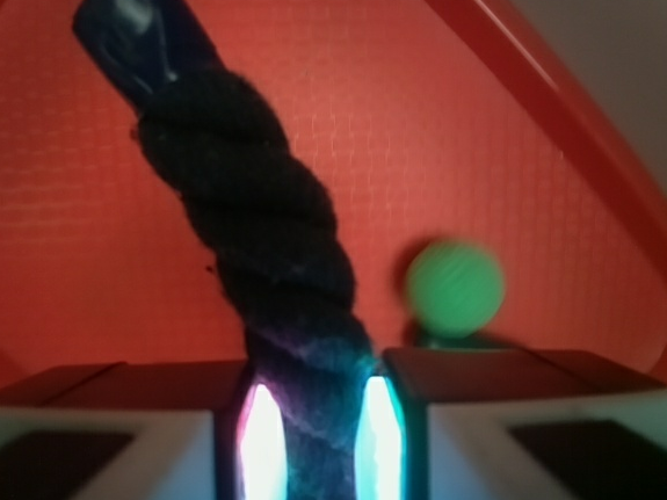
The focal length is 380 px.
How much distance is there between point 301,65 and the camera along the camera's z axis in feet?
0.553

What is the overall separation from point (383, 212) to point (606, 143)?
0.117 m

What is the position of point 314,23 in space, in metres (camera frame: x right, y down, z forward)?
(-0.008, -0.101, 0.166)

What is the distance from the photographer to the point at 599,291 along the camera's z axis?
0.206m

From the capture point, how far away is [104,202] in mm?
169

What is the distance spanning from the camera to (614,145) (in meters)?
0.190

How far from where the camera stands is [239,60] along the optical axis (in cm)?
16.5

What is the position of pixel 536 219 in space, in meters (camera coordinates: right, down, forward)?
(0.102, -0.015, 0.194)

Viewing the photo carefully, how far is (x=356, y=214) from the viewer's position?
0.183 m

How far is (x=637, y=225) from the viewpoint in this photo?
200 mm

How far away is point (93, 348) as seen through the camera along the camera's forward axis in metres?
0.180

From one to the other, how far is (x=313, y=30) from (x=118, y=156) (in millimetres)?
105

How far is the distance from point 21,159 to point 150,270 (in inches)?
3.14

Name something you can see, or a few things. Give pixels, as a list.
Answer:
- rope (261, 230)
